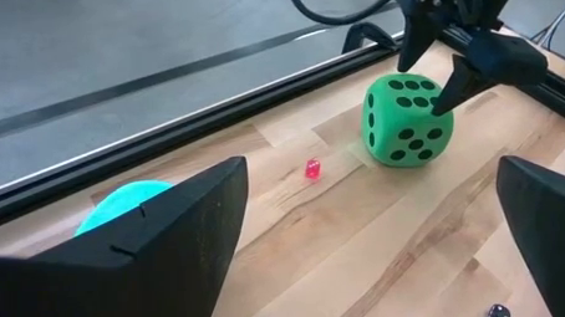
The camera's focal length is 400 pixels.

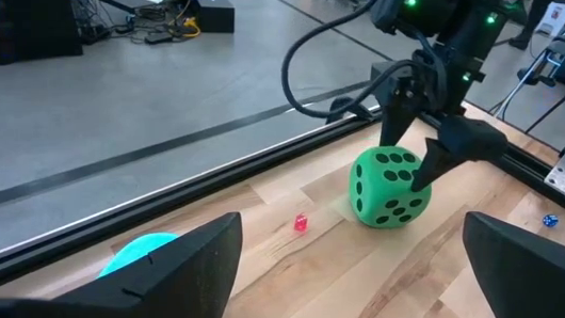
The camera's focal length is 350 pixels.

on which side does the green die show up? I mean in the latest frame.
right

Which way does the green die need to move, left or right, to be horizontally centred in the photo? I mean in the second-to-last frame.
left

